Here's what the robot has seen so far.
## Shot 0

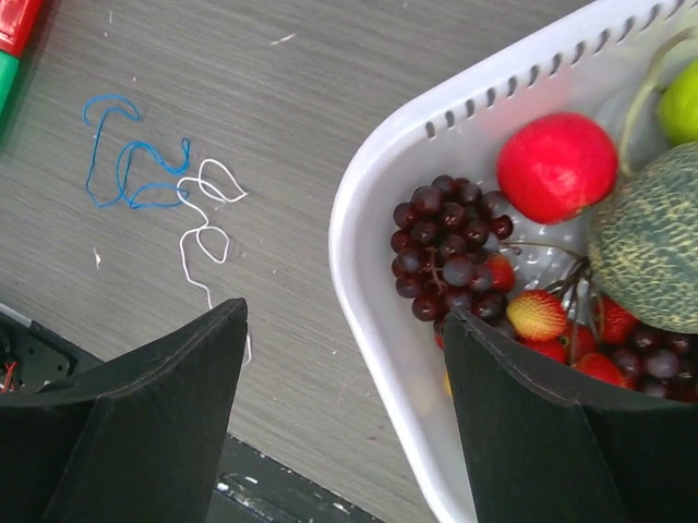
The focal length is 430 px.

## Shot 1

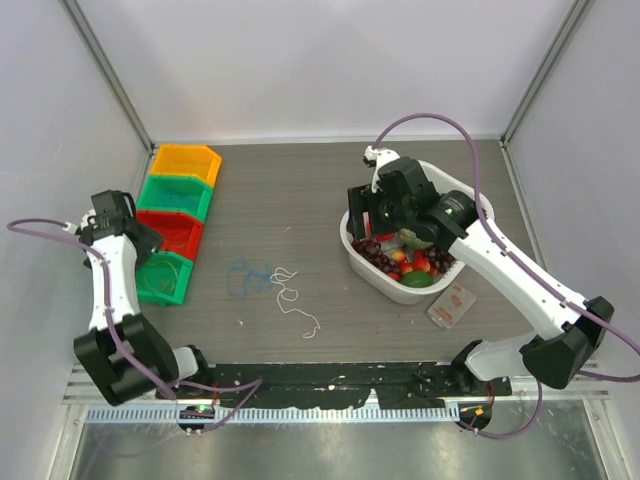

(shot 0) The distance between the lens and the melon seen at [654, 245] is 0.24 meters.
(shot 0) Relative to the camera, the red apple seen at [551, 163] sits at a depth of 0.28 meters.
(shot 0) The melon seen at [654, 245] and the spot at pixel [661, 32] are 0.12 meters apart.
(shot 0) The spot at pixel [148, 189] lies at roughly 0.43 meters from the camera.
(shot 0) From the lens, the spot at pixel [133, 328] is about 0.44 meters away.
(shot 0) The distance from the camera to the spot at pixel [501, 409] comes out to 0.09 meters.
